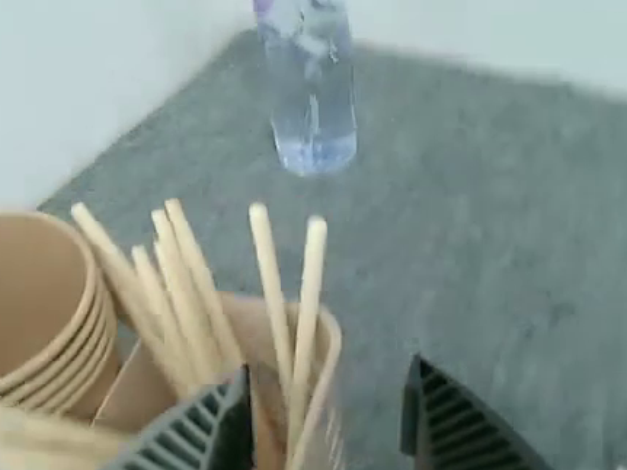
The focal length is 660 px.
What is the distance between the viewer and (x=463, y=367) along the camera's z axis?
1.153ft

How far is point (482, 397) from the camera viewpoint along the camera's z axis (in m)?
0.338

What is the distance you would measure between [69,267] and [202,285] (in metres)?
0.044

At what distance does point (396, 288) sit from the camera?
1.295 ft

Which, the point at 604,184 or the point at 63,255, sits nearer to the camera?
the point at 63,255

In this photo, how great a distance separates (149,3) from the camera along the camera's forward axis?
0.551 meters

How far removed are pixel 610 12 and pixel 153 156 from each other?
365 millimetres

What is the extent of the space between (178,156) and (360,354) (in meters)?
0.236

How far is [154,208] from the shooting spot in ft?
1.560

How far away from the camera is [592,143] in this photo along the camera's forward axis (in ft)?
1.534

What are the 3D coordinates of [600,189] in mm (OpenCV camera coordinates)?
(189, -30, 434)

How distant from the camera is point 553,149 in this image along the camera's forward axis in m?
0.467

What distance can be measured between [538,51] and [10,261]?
18.37 inches

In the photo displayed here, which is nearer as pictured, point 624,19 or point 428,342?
point 428,342

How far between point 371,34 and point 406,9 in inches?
1.80

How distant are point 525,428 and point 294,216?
206 millimetres

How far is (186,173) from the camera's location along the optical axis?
499mm

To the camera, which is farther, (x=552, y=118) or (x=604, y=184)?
(x=552, y=118)

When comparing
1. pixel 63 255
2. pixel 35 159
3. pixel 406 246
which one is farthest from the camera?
pixel 35 159

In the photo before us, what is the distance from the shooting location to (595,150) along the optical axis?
1.513 feet

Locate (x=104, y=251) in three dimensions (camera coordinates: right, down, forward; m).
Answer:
(-0.066, 0.005, 0.208)

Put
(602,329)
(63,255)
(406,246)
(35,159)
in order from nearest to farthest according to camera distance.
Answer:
(63,255) → (602,329) → (406,246) → (35,159)

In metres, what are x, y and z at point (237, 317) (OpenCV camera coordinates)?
(-0.025, 0.027, 0.216)
